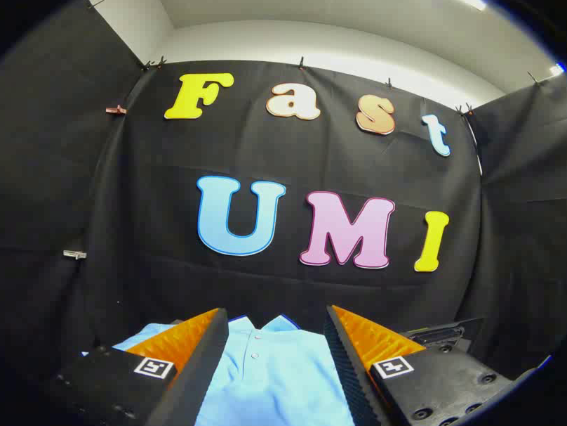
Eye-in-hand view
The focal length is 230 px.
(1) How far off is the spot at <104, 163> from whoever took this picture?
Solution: 64.4 centimeters
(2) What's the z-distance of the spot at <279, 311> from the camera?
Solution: 75.1 centimeters
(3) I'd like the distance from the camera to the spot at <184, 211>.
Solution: 76.5 centimeters
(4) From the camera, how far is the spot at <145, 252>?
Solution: 73.8 centimeters
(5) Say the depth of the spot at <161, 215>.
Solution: 75.4 centimeters
